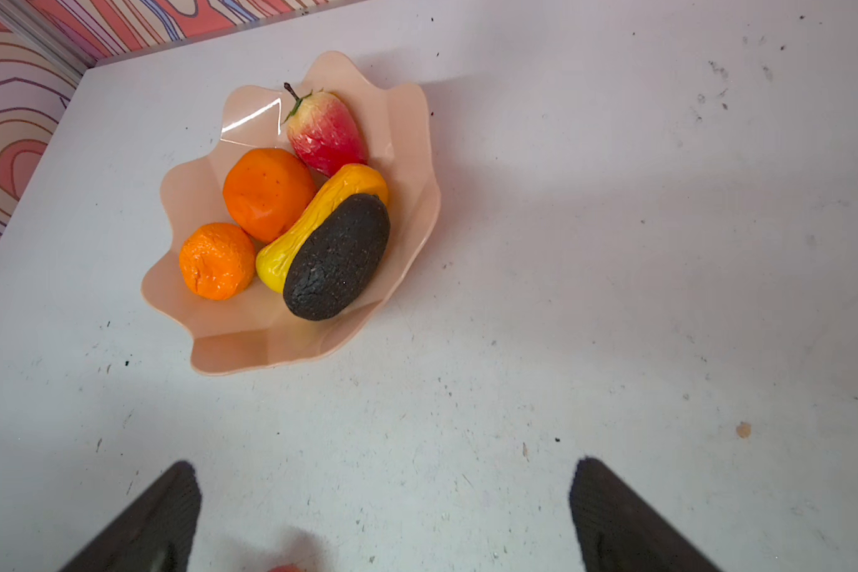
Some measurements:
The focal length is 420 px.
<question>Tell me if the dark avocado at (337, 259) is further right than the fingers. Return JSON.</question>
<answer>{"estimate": false}</answer>
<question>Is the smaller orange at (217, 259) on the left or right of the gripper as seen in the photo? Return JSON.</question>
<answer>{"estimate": "left"}</answer>
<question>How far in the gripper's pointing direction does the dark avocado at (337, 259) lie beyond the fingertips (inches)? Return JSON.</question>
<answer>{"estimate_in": 7.2}</answer>
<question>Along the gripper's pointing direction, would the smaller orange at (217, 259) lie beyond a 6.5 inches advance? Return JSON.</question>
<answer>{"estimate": true}</answer>
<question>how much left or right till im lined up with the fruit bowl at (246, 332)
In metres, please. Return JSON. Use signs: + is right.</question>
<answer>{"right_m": -0.099}</answer>
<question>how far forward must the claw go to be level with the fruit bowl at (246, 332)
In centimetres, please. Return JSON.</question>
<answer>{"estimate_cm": 19.7}</answer>
